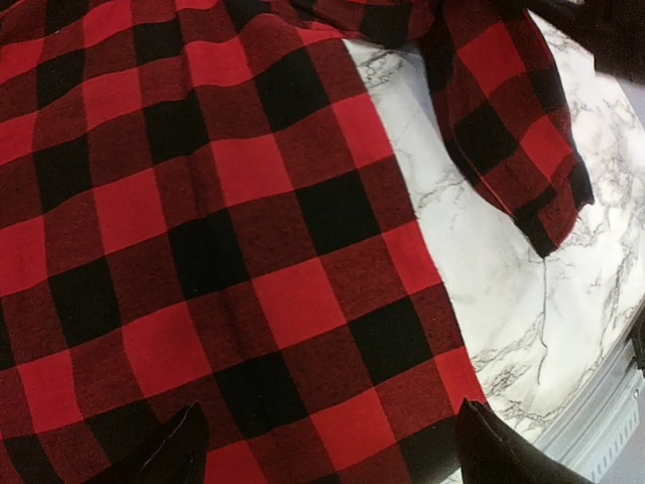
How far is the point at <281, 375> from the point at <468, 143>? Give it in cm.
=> It comes to 18.4 centimeters.
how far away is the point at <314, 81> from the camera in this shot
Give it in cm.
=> The point at <314, 81> sits about 18.1 centimeters away.
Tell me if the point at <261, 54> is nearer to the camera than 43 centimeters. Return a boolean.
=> true
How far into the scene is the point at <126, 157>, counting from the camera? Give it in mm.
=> I'd estimate 169 millimeters.
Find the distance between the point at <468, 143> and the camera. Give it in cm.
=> About 20.7 centimeters.
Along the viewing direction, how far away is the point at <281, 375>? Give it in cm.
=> About 16.7 centimeters from the camera.
